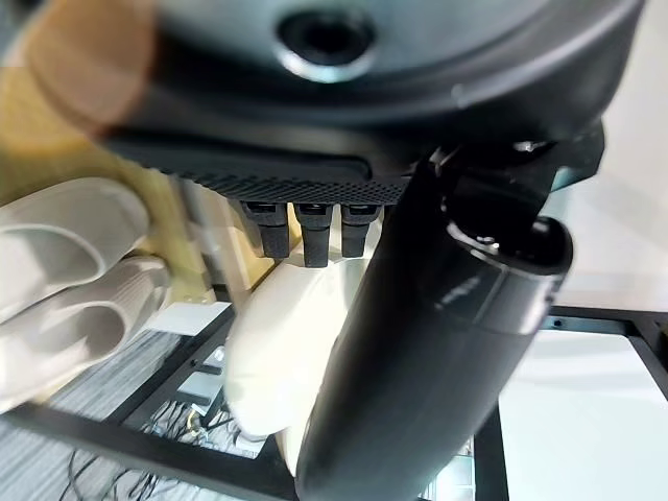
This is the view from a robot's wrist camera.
depth of the spot at pixel x=376, y=295: 5.5 cm
depth of the spot at pixel x=24, y=247: 32.8 cm
depth of the spot at pixel x=555, y=18: 3.8 cm
depth of the spot at pixel x=124, y=281: 39.5 cm
depth of the spot at pixel x=2, y=265: 31.3 cm
depth of the spot at pixel x=215, y=457: 27.3 cm
the spot at pixel x=530, y=184 range from camera: 5.3 cm
